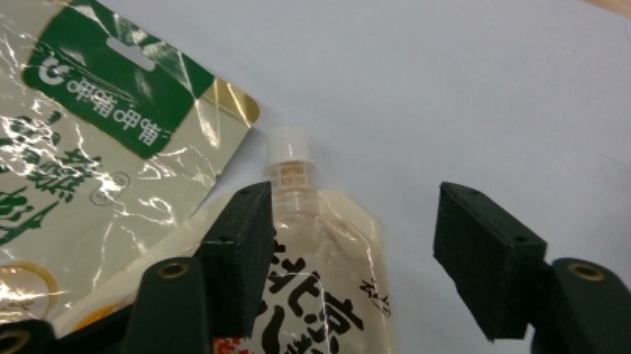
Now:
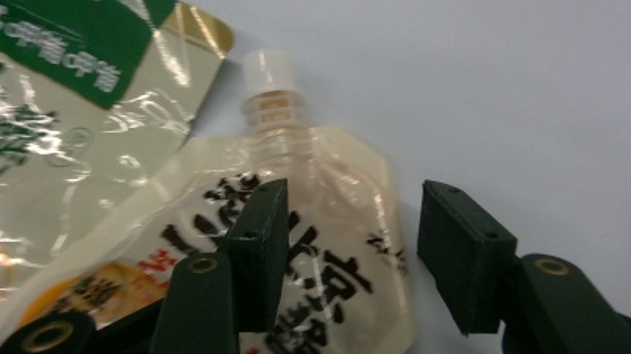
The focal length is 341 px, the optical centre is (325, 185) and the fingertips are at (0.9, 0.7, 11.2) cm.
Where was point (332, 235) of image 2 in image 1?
[331, 280]
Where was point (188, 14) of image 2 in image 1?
[223, 89]
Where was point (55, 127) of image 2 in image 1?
[99, 170]
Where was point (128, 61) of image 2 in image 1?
[169, 121]
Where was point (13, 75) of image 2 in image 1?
[67, 123]
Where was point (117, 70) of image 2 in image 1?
[158, 128]
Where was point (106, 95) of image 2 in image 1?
[147, 148]
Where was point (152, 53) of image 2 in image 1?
[190, 117]
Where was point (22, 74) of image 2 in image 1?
[75, 123]
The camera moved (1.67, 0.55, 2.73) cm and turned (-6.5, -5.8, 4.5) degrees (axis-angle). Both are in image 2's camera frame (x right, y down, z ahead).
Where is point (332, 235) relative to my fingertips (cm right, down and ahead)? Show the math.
In image 1: (331, 280)
Lens distortion: small
Corrected for the turn = (331, 280) rotated by (6.5, 5.8, -4.5) degrees = (371, 238)
Disparity in x = 371 − 332 = 39 px
Pixels from centre = 371 − 325 = 46 px
Depth = (focal length × move right − pixels from centre × move ahead) / disparity = (341 × 1.67 − 46 × 2.73) / 39 = (569.47 − 125.58) / 39 = 443.89 / 39 = 11.4 cm
Right of the camera = (x − centre x) × depth / focal length = (332 − 325) × 11.4 / 341 = 0.2 cm
Down from the camera = (y − centre y) × depth / focal length = (235 − 185) × 11.4 / 341 = 1.7 cm
Offset = (right, down, depth) − fingertips = (0.2, 1.7, 11.4) − (0.9, 0.7, 11.2) = (-0.7, 1.0, 0.2) cm
Is that point where the fingertips would close? maybe
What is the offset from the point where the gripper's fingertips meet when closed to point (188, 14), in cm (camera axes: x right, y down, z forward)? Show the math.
In image 1: (223, 89)
Lens distortion: small
Corrected for the turn = (223, 89) rotated by (6.5, 5.8, -4.5) degrees = (248, 56)
Disparity in x = 248 − 188 = 60 px
Pixels from centre = 248 − 325 = -77 px
Depth = (focal length × move right − pixels from centre × move ahead) / disparity = (341 × 1.67 − (-77) × 2.73) / 60 = (569.47 − (-210.21)) / 60 = 779.68 / 60 = 13.0 cm
Right of the camera = (x − centre x) × depth / focal length = (188 − 325) × 13.0 / 341 = -5.2 cm
Down from the camera = (y − centre y) × depth / focal length = (14 − 185) × 13.0 / 341 = -6.5 cm
Offset = (right, down, depth) − fingertips = (-5.2, -6.5, 13.0) − (0.9, 0.7, 11.2) = (-6.1, -7.2, 1.8) cm
Is that point where the fingertips would close? no
